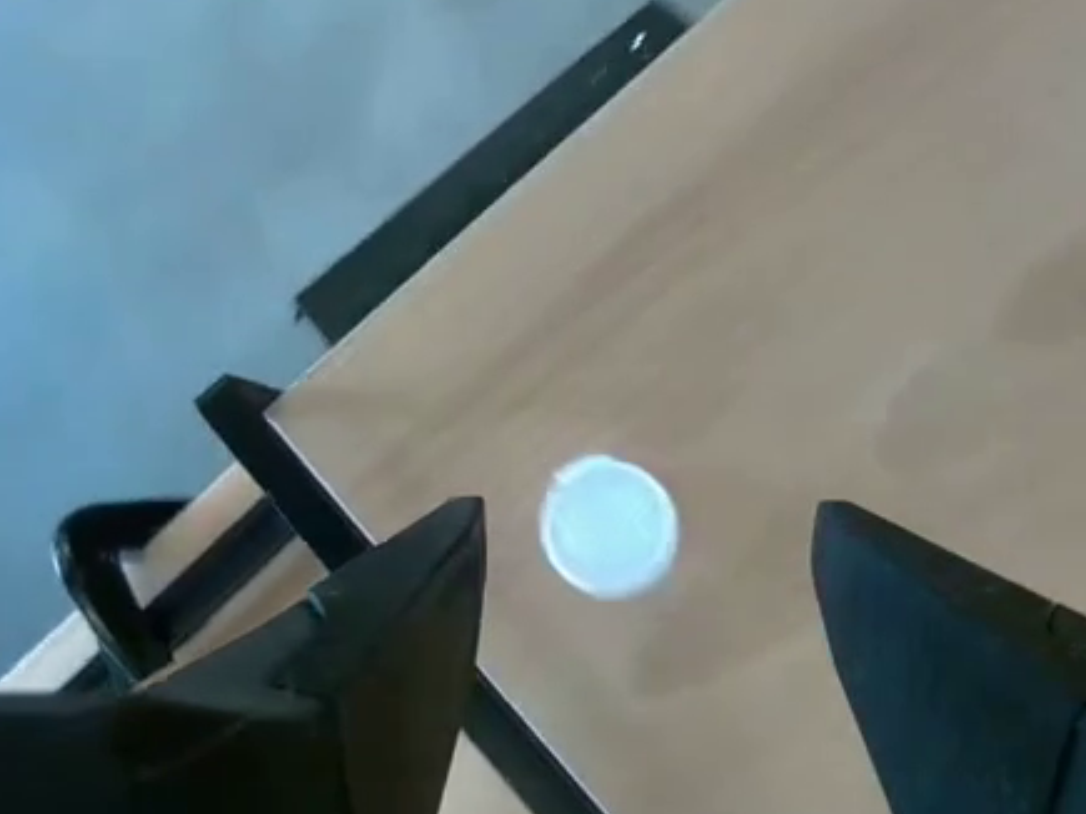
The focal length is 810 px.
(1) Is the white cap more than 1.1in wide, edge to edge? Yes or no?
Solution: Yes.
(2) I'd like the distance from the camera to the white cap. Tell me briefly.
Solution: Somewhere near 8.7in.
